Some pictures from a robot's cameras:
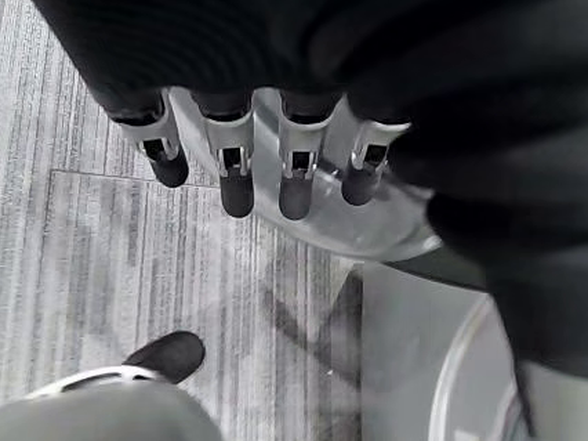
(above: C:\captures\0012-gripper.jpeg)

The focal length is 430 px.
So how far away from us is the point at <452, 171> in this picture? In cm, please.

about 7.2cm

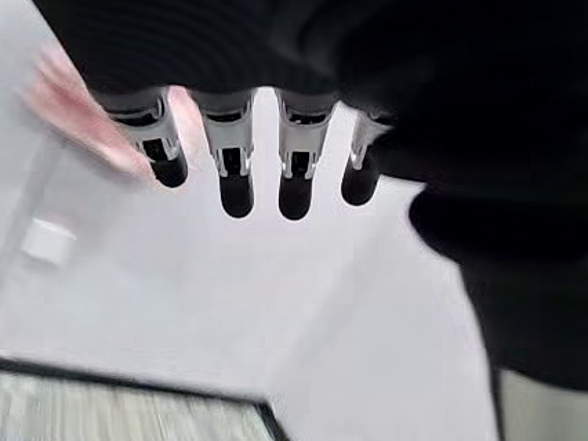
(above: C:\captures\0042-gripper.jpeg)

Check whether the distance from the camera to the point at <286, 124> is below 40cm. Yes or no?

yes

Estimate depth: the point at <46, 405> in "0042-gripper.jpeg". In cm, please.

about 87.9cm

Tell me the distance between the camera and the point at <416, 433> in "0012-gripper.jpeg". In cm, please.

about 45.2cm

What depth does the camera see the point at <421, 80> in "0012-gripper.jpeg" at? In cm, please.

about 6.2cm

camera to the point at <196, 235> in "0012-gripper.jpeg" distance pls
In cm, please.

about 61.6cm

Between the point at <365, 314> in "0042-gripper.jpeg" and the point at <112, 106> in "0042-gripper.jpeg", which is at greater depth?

the point at <365, 314> in "0042-gripper.jpeg"

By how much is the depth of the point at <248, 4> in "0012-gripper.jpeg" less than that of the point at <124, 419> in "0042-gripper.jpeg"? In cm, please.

89.3cm

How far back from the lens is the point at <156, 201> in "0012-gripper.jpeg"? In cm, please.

about 61.1cm

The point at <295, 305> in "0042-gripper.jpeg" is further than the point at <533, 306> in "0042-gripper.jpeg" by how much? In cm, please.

about 106.8cm

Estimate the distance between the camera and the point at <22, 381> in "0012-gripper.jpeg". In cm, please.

about 51.1cm

